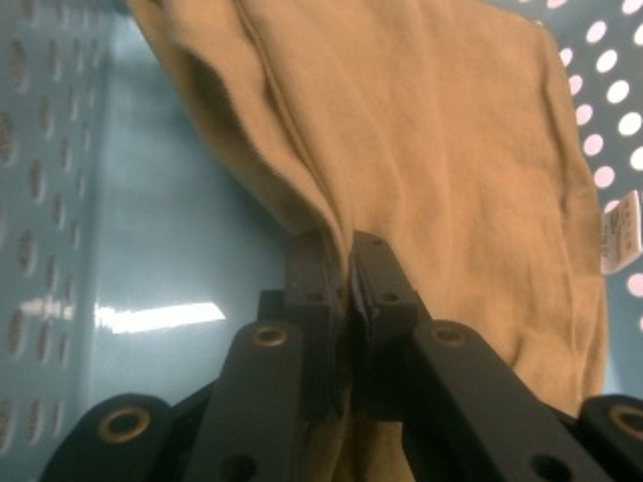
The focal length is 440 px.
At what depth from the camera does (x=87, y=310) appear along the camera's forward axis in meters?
0.126

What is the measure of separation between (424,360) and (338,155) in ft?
0.190

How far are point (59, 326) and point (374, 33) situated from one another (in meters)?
0.139

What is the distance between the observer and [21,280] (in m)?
0.078

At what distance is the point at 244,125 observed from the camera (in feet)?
0.317

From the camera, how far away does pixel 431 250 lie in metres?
0.126

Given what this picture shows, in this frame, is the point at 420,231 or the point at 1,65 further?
the point at 420,231

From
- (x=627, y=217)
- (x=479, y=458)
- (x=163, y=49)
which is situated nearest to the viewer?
(x=479, y=458)

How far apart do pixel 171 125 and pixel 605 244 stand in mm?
171

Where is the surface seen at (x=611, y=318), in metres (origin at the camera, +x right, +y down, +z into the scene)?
(0.114, 0.031, 0.179)

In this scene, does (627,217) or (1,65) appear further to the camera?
(627,217)

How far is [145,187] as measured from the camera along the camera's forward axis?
14.5 cm

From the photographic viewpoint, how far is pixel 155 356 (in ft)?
0.428

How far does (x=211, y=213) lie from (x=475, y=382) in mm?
110

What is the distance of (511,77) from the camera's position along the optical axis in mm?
180

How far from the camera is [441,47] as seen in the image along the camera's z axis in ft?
0.564

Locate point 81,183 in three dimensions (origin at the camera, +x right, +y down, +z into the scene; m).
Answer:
(-0.071, -0.017, 0.123)
